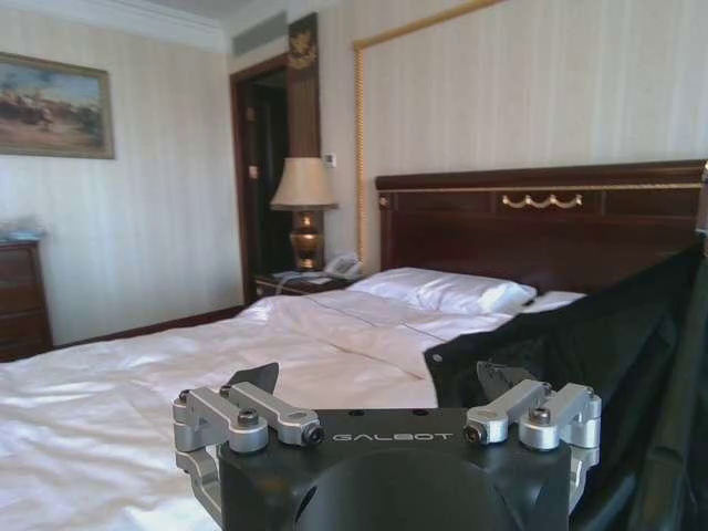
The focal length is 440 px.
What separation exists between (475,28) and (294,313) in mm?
1618

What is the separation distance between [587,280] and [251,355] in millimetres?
1433

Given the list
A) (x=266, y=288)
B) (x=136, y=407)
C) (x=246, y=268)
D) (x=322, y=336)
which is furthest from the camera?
(x=246, y=268)

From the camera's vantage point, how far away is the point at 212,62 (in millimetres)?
3623

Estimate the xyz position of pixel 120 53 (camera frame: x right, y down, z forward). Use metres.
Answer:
(-1.722, -1.585, 3.138)

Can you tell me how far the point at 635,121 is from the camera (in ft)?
5.548

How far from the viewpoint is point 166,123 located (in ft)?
11.231

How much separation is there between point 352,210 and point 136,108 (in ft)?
6.127

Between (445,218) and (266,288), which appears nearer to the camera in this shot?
(445,218)

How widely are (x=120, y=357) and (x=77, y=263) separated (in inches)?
85.76

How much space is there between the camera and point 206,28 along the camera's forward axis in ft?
11.652

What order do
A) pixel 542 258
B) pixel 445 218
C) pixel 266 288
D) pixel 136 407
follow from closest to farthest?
1. pixel 136 407
2. pixel 542 258
3. pixel 445 218
4. pixel 266 288

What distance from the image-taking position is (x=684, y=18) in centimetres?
155.0

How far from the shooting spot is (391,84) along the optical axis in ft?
8.221

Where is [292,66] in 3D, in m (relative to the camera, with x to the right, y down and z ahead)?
(-0.452, -1.444, 3.061)

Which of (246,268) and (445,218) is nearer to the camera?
(445,218)

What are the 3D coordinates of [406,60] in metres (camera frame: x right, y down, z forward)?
(0.276, -1.170, 2.402)

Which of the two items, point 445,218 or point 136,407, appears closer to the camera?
point 136,407

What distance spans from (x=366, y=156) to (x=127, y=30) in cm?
207.4

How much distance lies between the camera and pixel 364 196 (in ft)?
9.090

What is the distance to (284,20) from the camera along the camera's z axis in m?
3.086

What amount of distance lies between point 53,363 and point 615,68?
7.474 feet

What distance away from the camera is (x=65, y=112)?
2.939m
